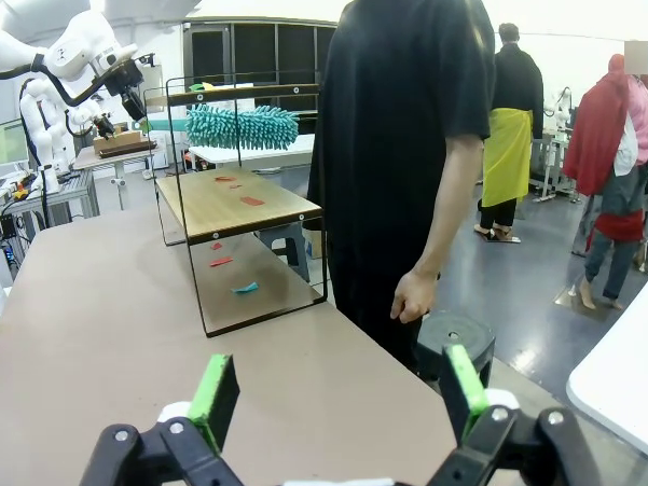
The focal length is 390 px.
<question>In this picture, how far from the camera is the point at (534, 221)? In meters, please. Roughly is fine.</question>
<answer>3.38 m</answer>
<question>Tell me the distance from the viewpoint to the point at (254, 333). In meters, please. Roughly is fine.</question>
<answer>0.56 m</answer>
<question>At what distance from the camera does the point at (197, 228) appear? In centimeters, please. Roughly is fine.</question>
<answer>51 cm</answer>
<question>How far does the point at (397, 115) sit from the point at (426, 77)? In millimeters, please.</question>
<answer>87 mm</answer>
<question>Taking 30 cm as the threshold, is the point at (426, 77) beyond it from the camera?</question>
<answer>yes</answer>
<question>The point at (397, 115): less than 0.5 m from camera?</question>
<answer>no</answer>
